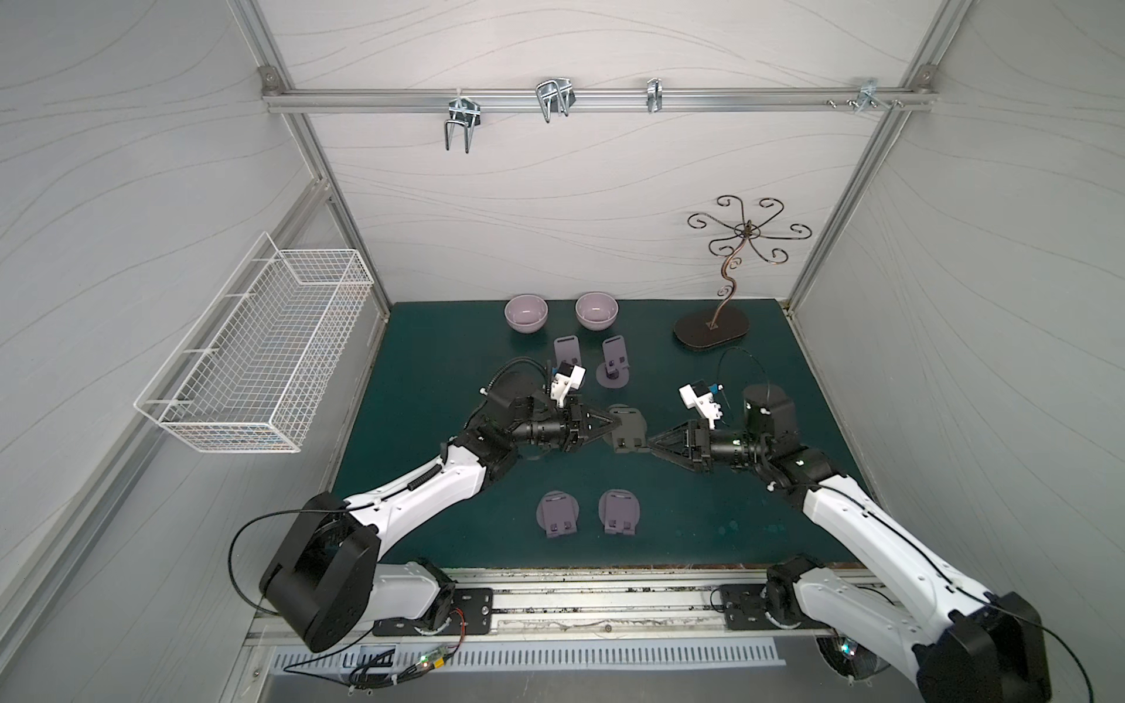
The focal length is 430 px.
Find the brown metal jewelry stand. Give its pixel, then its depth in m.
(711, 328), 1.172 m
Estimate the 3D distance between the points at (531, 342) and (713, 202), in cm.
57.7
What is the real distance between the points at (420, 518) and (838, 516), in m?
0.50
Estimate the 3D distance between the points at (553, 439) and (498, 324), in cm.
54.7
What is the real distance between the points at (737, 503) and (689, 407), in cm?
28.7
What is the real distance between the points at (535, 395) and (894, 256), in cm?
81.5
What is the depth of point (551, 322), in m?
1.16
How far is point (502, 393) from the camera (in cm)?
61.9
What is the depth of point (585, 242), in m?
1.14
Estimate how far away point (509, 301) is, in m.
1.16
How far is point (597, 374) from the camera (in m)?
1.09
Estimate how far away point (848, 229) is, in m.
1.04
